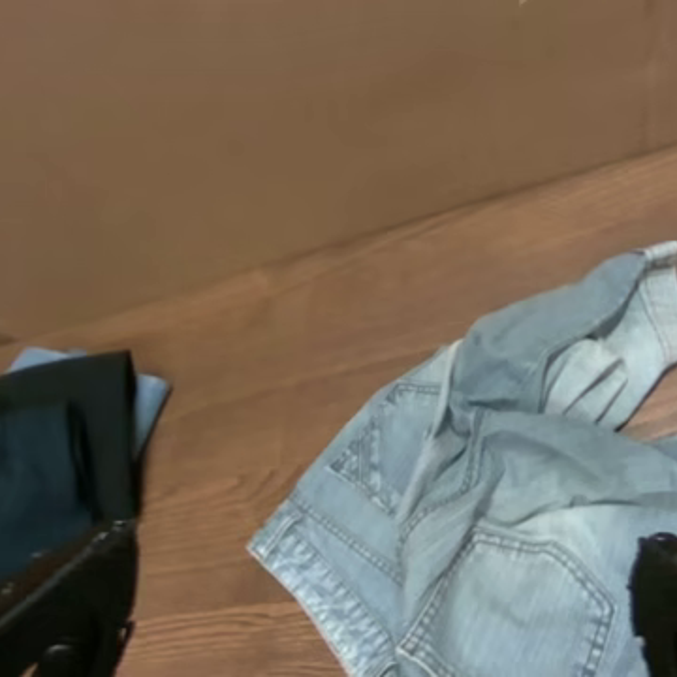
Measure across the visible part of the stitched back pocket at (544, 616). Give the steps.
Real span ~ 12.5 cm
Edge pixels: (430, 598), (610, 627)
Span in the image = sqrt((610 - 430)**2 + (627 - 598)**2) = 182 px
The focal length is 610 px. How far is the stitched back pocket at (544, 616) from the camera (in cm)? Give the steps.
Distance = focal length * real span / span in the image = 610 * 12.5 / 182 = 41.9 cm
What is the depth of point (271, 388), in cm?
64.9
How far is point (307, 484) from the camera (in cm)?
56.5
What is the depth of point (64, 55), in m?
0.477
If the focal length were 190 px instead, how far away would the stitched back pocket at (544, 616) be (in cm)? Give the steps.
Distance = focal length * real span / span in the image = 190 * 12.5 / 182 = 13.0 cm
